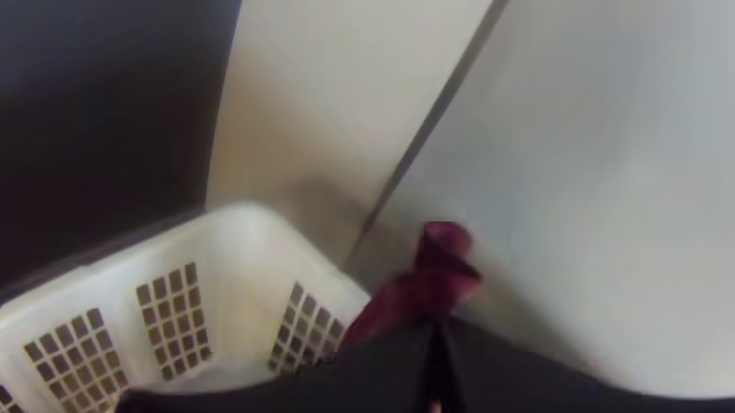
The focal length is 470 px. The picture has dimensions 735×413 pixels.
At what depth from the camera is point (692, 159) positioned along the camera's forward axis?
438mm

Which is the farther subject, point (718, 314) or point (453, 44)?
point (453, 44)

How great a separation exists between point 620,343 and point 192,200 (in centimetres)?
122.9

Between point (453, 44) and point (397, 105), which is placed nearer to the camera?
point (453, 44)

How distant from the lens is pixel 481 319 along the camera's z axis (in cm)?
73.9

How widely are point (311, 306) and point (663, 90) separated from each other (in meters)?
0.472

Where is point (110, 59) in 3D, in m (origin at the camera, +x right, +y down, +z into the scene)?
(-0.554, -0.305, 0.853)

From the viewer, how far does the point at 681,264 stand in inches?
18.81

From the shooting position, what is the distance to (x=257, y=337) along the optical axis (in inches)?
23.88

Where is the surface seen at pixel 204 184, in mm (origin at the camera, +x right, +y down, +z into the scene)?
(-500, -67, 1374)

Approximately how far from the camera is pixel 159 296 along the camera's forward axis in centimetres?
49.6

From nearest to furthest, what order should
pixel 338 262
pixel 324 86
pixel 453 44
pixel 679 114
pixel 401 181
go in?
pixel 679 114, pixel 453 44, pixel 401 181, pixel 324 86, pixel 338 262

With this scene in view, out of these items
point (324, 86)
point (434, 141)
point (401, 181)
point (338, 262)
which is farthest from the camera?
point (338, 262)

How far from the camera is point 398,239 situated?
823 mm

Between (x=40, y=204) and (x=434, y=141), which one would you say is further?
(x=40, y=204)

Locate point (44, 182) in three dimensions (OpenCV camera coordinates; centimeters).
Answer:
(-76.8, -5.4, 91.2)

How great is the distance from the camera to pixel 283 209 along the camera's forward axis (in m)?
1.079

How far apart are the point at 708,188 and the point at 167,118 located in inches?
44.57

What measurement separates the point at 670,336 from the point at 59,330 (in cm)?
72.9

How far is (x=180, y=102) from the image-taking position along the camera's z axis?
3.576 feet

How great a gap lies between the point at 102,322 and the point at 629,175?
2.070 feet

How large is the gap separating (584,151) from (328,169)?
0.514m

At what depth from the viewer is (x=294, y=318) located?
0.553m
